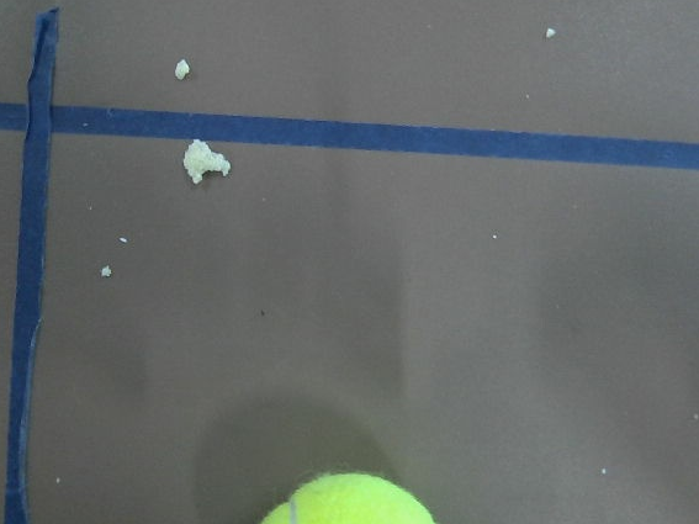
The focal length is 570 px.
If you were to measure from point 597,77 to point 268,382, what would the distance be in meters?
0.166

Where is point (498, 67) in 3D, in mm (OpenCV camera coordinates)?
(55, -72, 210)

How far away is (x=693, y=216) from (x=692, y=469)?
0.095 meters

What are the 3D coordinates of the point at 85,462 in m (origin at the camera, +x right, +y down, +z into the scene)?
(-0.098, 0.074, 0.213)

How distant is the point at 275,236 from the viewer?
21.1 centimetres

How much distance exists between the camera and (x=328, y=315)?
212mm

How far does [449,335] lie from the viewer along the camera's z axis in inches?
8.38

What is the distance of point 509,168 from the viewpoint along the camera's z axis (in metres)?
0.211

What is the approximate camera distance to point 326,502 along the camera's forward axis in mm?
175

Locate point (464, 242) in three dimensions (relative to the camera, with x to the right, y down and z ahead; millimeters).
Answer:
(43, -7, 212)

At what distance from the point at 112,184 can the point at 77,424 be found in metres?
0.090

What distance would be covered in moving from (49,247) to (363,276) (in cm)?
11.6

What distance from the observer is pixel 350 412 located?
0.213 metres

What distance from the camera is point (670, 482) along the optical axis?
8.46 inches

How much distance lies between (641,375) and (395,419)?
94 millimetres

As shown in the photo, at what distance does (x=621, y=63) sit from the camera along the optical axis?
210mm

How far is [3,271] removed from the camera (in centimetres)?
21.0

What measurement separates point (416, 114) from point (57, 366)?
162 mm
